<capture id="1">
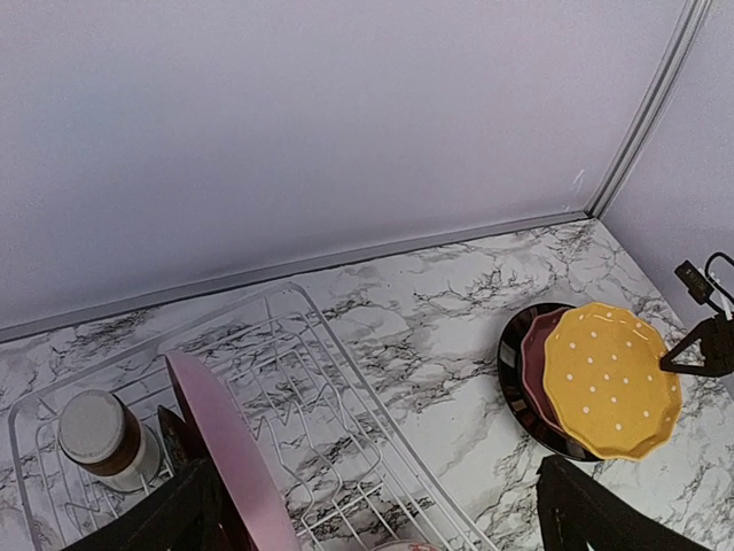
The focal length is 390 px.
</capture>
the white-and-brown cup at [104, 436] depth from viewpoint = 9.2in.
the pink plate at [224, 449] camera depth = 6.7in.
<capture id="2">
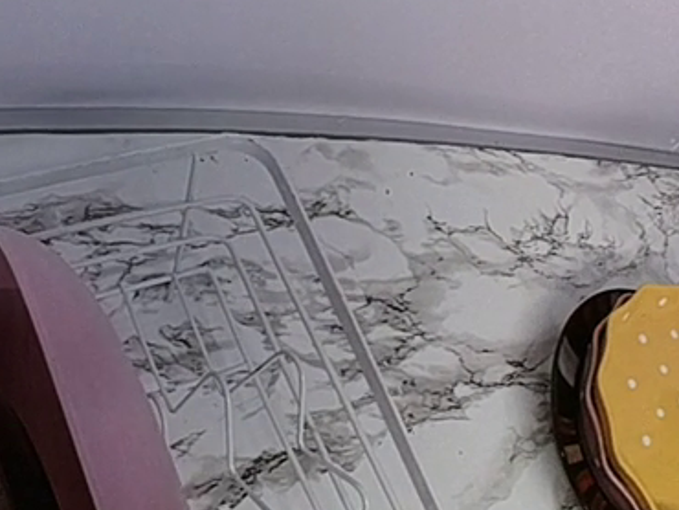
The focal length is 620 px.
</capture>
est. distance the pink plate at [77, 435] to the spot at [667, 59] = 23.4in.
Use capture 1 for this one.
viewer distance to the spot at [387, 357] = 17.4in.
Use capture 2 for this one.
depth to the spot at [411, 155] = 19.0in.
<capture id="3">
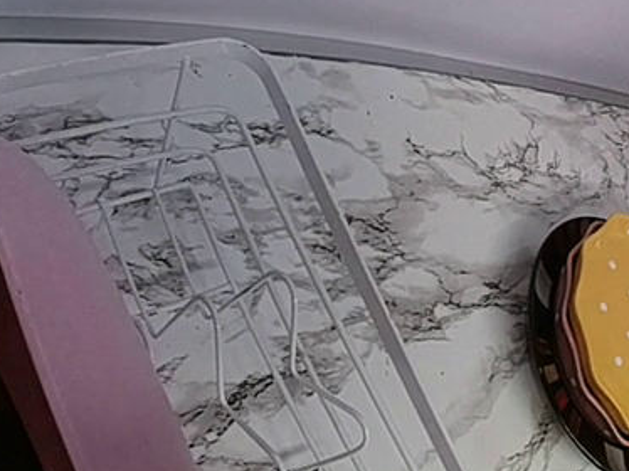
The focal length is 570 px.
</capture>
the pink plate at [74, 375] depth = 3.1in.
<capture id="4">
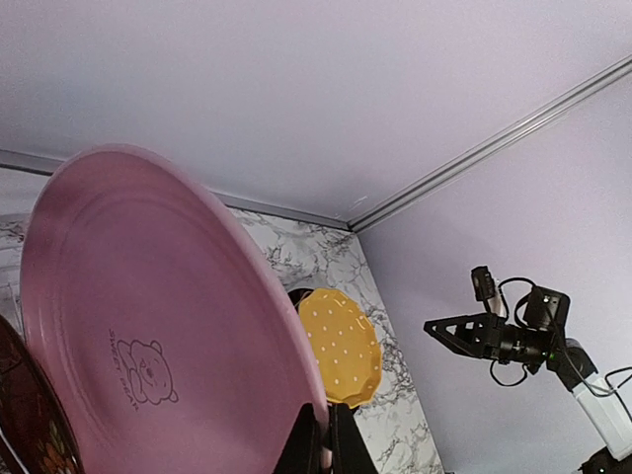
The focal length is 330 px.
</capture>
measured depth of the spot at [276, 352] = 4.0in.
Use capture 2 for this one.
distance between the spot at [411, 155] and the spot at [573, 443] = 9.8in.
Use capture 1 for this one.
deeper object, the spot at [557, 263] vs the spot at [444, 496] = The spot at [557, 263].
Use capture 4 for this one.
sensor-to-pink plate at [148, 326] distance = 5.2in.
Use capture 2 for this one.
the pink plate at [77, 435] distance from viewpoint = 4.3in.
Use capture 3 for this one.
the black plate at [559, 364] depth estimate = 13.6in.
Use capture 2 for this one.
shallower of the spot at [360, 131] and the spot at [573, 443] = The spot at [573, 443].
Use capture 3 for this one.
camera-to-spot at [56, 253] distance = 3.6in.
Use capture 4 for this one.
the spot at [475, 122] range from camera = 24.1in.
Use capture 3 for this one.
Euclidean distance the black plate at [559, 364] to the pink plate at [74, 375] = 13.3in.
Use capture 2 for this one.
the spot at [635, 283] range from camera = 20.0in.
